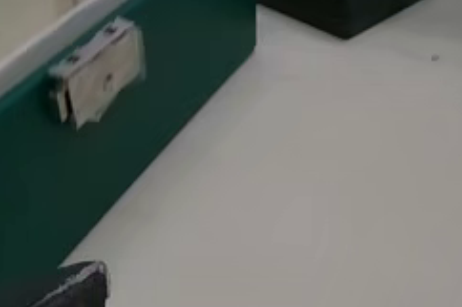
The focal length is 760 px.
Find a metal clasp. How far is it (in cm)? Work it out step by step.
Location: (86, 81)
Edges: (80, 48), (116, 95)
Size in the image = sqrt((116 - 80)^2 + (95 - 48)^2) = 59 px
True size: about 1.6 cm
Distance = focal length * true size / size in the image = 760 * 1.6 / 59 = 20.6 cm
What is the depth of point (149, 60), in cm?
23.1
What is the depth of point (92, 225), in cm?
22.3
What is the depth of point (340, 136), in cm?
26.4
